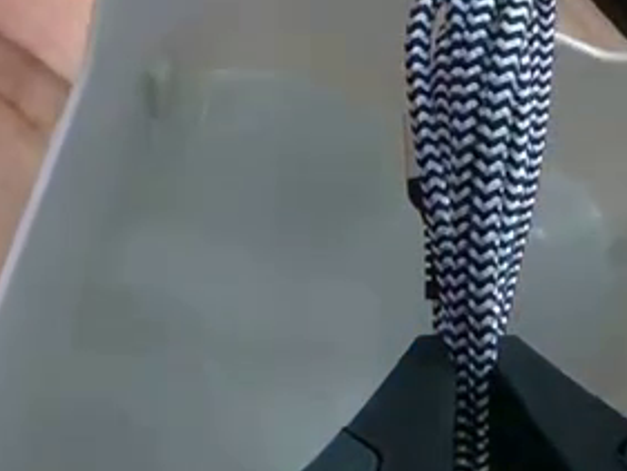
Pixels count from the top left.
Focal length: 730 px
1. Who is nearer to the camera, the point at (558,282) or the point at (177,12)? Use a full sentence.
Of the point at (558,282) and the point at (177,12), nearest the camera position is the point at (177,12).
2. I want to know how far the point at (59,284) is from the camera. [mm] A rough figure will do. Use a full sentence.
The camera is separated from the point at (59,284) by 146 mm.
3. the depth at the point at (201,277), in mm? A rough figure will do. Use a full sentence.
In camera coordinates, the point at (201,277) has a depth of 163 mm.
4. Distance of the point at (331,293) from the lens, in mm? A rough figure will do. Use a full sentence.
In camera coordinates, the point at (331,293) has a depth of 167 mm.
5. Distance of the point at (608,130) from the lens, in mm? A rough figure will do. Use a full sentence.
Looking through the camera, the point at (608,130) is about 158 mm away.
